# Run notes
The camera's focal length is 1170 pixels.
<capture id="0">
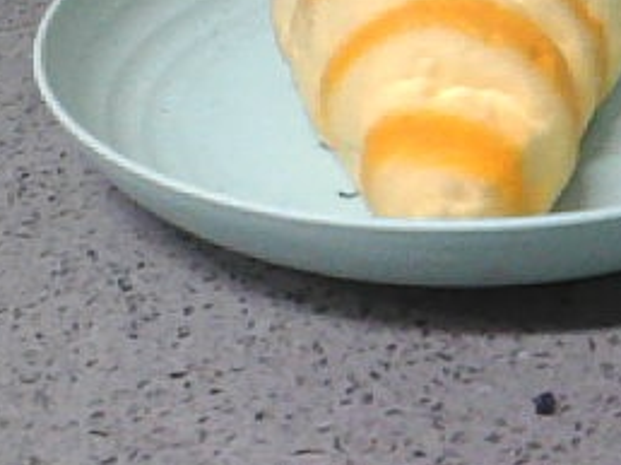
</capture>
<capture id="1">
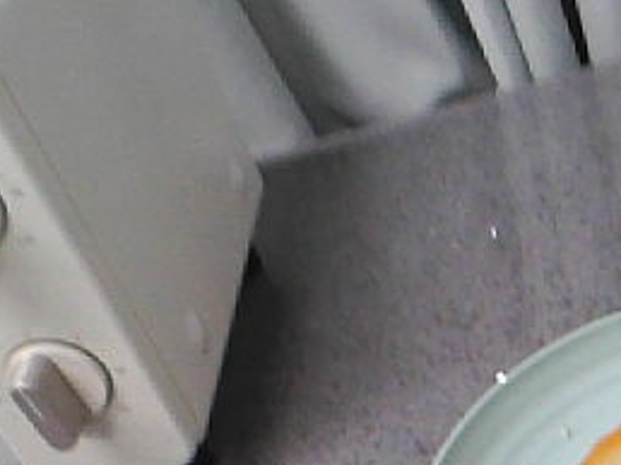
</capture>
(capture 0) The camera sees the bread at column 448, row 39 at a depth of 9.2 inches.
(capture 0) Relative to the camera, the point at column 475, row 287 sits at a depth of 9.0 inches.
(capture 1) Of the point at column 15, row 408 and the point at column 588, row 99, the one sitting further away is the point at column 588, row 99.
